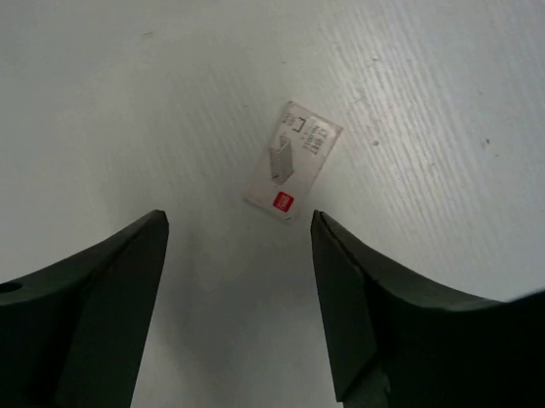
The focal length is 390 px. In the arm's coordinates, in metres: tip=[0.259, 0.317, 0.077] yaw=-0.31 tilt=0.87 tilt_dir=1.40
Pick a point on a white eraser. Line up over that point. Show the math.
White eraser: pixel (292, 167)
Spot straight below the gripper: (257, 208)
Error right in the image ≈ 0.018 m
Error up in the image ≈ 0.020 m
Image right, in the arm's axes = (cos(yaw), sin(yaw)) = (cos(-0.31), sin(-0.31)) = (0.952, -0.305)
Image up, in the arm's axes = (-sin(yaw), cos(yaw)) = (0.305, 0.952)
Move = error right · image right + error up · image up = 0.018 · (0.952, -0.305) + 0.020 · (0.305, 0.952) = (0.023, 0.014) m
Goal = tip + move = (0.259, 0.317) + (0.023, 0.014) = (0.282, 0.331) m
Distance to move = √(0.023² + 0.014²) = 0.027 m
Lined up to begin with (within 0.02 m)? 0.027 ≥ 0.02, so no
